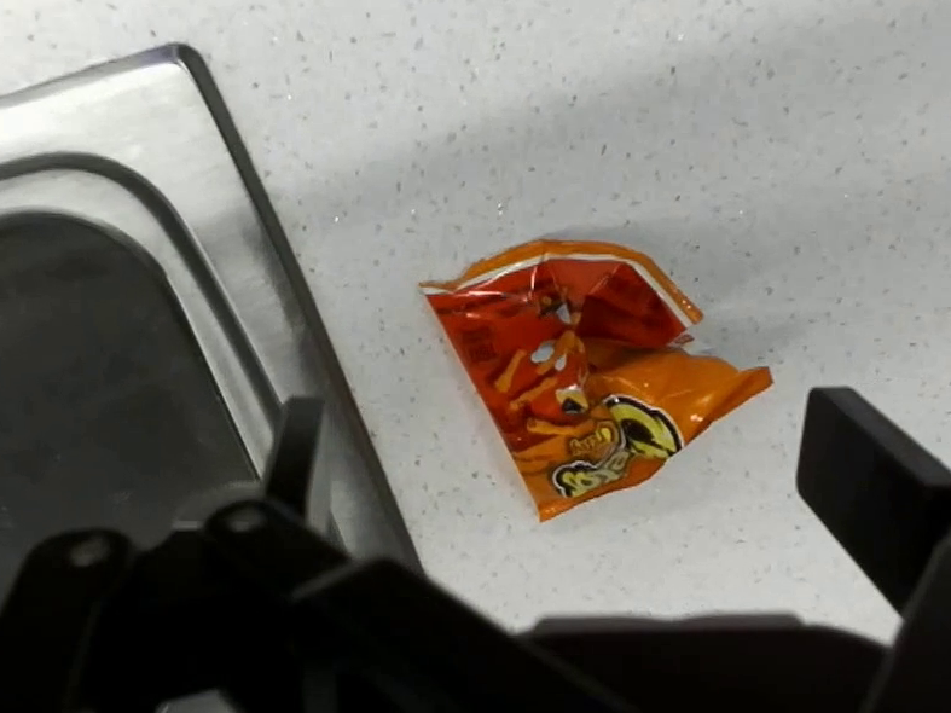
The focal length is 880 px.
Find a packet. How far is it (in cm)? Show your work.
Pixel: (564, 316)
Endpoints: (549, 241), (663, 462)
Apparent size = sqrt((663 - 549)**2 + (462 - 241)**2) = 249 px
Actual size ~ 9.5 cm
Distance = focal length * actual size / apparent size = 880 * 9.5 / 249 = 33.6 cm
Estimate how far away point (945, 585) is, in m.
0.09
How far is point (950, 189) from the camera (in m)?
0.38
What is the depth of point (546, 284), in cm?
33.4
